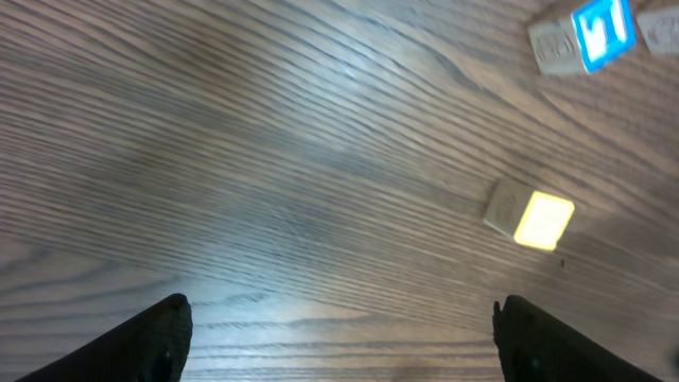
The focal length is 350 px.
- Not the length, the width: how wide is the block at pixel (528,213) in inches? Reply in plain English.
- Somewhere near 1.2 inches.
